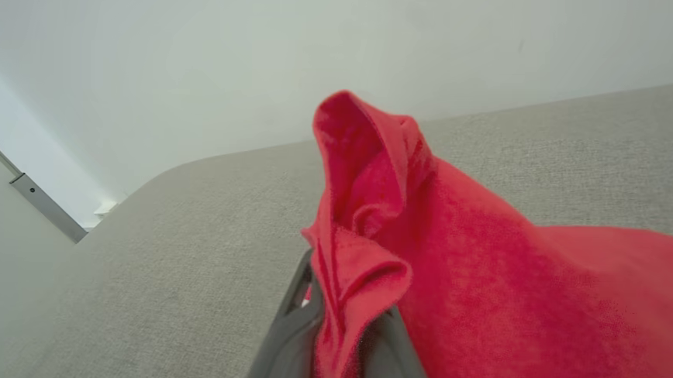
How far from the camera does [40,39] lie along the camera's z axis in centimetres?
82.2

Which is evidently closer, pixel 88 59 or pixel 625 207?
pixel 625 207

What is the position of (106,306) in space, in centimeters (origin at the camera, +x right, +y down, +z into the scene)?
(-20.7, 10.5, 33.4)

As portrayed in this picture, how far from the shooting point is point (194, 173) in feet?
1.741

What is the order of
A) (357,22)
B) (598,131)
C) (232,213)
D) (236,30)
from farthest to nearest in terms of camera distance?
(236,30) > (357,22) > (232,213) > (598,131)

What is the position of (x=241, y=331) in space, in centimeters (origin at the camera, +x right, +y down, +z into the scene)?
(-6.1, 9.1, 23.5)

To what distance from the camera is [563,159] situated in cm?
25.4

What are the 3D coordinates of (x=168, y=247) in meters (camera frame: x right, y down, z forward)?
(-0.163, 0.057, 0.371)

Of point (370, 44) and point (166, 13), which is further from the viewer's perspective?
point (166, 13)

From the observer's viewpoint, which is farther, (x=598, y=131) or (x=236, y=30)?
(x=236, y=30)

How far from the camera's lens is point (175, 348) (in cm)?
24.9

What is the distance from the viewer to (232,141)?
777 mm

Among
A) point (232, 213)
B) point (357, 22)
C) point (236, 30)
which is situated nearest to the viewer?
point (232, 213)

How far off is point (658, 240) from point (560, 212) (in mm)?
51

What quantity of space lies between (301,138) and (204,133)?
0.728ft

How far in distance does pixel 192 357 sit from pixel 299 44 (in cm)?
49.5

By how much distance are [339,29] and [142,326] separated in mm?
463

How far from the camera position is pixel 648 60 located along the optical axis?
43.9cm

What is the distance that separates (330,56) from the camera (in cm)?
60.0

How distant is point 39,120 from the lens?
1.005 m

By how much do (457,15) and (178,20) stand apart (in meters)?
0.442

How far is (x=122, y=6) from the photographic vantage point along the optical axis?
2.283 feet

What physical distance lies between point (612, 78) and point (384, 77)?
29.0 centimetres
